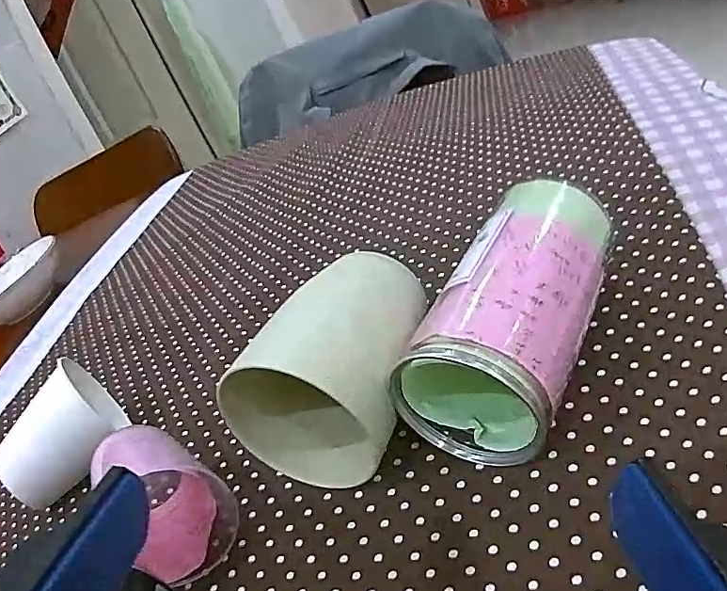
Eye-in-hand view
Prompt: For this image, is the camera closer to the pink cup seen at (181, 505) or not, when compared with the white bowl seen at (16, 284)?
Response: yes

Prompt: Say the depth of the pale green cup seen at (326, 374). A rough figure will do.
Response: 23 cm

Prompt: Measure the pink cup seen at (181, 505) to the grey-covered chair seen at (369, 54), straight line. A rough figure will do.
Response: 89 cm

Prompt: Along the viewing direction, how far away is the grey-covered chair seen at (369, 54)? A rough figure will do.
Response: 97 cm

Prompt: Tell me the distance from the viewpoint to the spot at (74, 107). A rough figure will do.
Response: 156 cm

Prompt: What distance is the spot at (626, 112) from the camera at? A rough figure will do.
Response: 45 cm

